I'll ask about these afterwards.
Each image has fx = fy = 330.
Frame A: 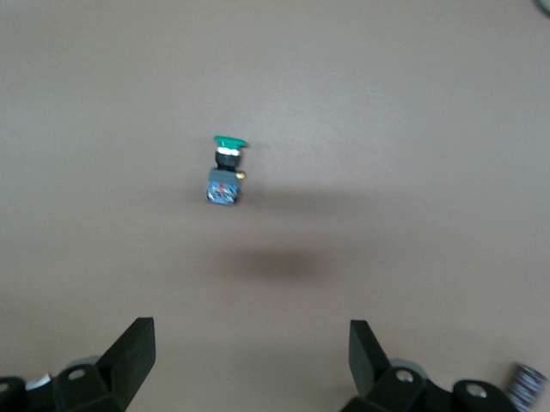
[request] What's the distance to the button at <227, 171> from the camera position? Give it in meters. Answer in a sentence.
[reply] The range from the camera to the button at <227, 171> is 0.385 meters.
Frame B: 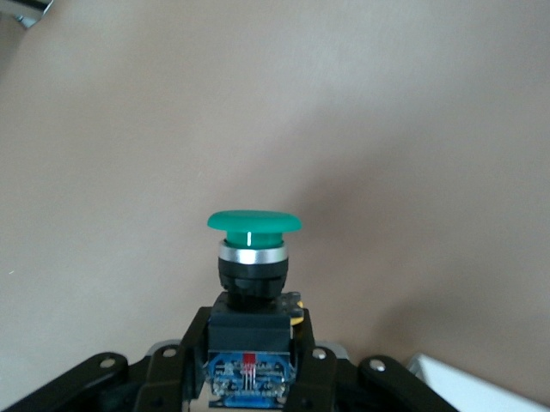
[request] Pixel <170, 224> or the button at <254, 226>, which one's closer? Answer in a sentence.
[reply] In the comparison between the button at <254, 226> and pixel <170, 224>, the closer to the camera is the button at <254, 226>.
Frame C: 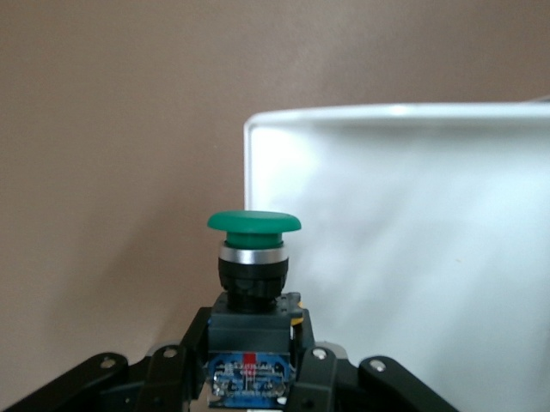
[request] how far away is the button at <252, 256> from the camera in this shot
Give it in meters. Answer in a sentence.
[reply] The camera is separated from the button at <252, 256> by 0.129 meters.
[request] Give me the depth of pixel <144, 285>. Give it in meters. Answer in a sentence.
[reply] From where the picture was taken, pixel <144, 285> is about 0.330 meters away.
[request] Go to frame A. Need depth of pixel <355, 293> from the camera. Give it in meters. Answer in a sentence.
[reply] The depth of pixel <355, 293> is 0.427 meters.
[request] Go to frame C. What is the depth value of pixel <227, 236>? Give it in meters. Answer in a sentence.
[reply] The depth of pixel <227, 236> is 0.138 meters.
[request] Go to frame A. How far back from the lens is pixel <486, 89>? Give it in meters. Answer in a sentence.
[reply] The distance between the camera and pixel <486, 89> comes out to 0.386 meters.
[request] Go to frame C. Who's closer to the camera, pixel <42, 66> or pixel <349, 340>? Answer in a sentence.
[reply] Of pixel <42, 66> and pixel <349, 340>, the camera is closer to pixel <349, 340>.
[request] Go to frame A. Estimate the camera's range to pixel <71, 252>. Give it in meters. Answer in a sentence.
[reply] From where the picture was taken, pixel <71, 252> is about 0.436 meters away.
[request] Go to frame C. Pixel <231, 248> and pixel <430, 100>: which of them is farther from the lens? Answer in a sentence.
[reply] Comparing pixel <430, 100> and pixel <231, 248>, the more distant object is pixel <430, 100>.
